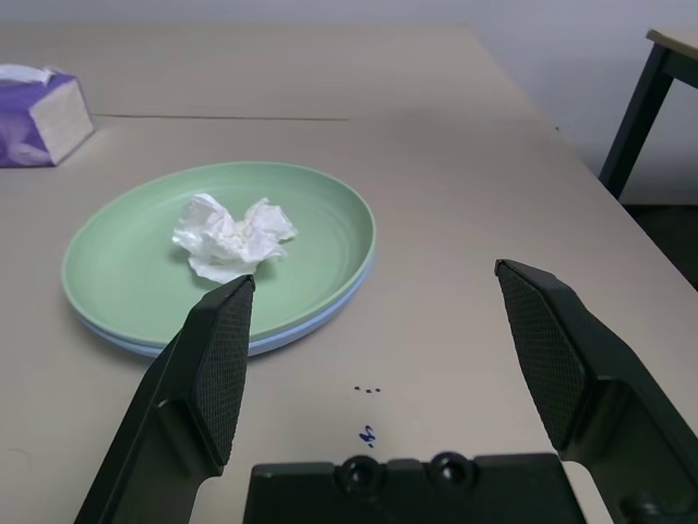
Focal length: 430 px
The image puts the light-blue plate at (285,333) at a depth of 22.6 centimeters.
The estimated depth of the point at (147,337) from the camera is 21.3 centimeters.
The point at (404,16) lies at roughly 103.3 centimeters from the camera.
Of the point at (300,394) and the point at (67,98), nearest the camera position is the point at (300,394).
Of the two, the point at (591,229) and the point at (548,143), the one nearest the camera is the point at (591,229).
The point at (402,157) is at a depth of 46.7 centimeters.
